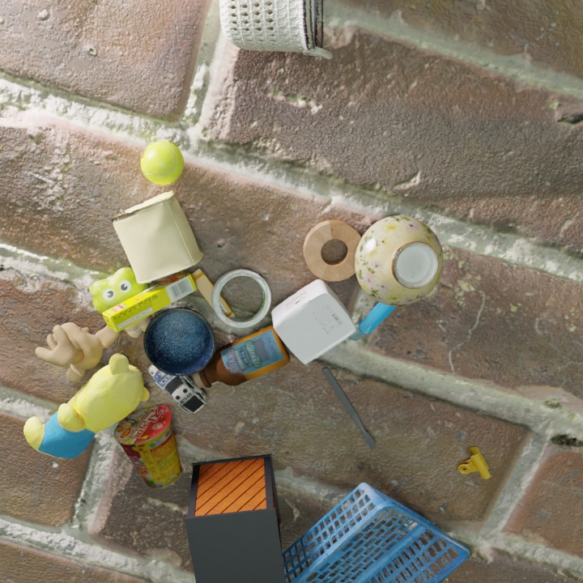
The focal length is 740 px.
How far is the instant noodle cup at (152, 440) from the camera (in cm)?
124.6
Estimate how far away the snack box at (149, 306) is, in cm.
116.3
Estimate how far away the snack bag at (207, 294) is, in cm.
119.9
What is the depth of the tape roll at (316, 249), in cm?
116.6
